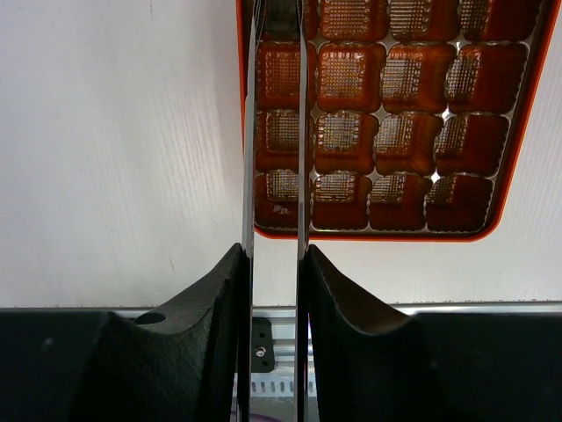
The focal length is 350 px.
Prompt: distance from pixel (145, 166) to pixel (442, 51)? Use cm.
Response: 24.4 centimeters

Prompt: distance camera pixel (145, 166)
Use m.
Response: 0.302 meters

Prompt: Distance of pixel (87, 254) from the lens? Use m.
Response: 0.342 meters

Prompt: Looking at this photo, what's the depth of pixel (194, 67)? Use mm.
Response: 267 millimeters

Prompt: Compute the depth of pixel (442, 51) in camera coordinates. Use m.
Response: 0.212 meters

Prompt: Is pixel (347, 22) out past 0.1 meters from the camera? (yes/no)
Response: yes

